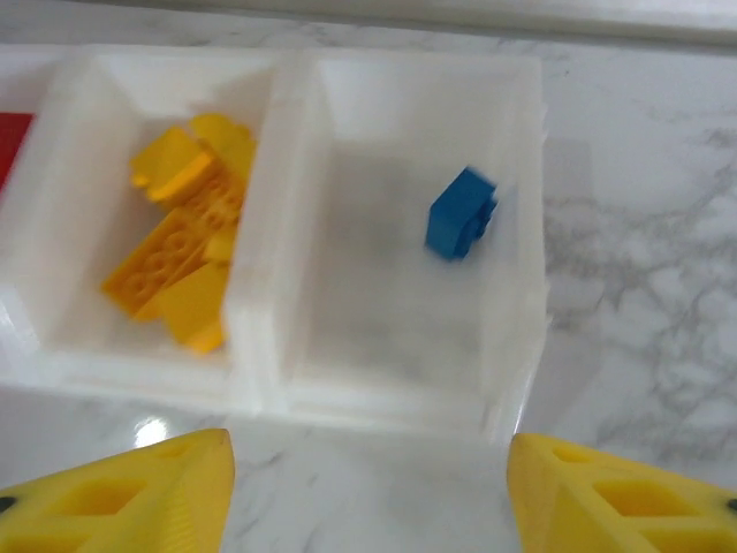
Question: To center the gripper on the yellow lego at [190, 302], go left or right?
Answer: left

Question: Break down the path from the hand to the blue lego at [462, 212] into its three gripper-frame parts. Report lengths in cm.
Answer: right: 4.6 cm, up: 0.7 cm and forward: 15.5 cm

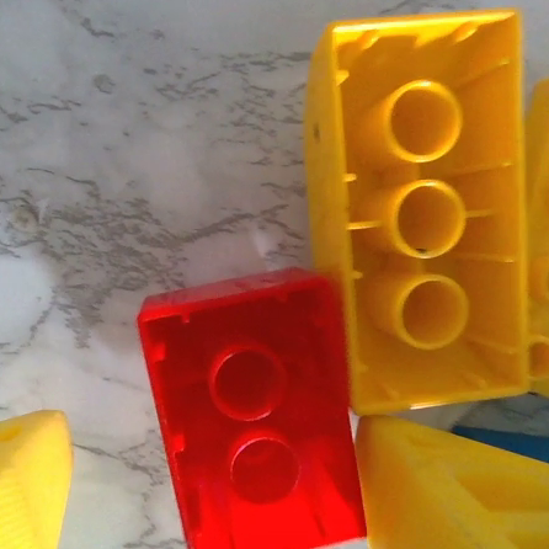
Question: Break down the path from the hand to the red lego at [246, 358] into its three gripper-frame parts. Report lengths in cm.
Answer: right: 0.6 cm, up: 2.1 cm and back: 0.3 cm

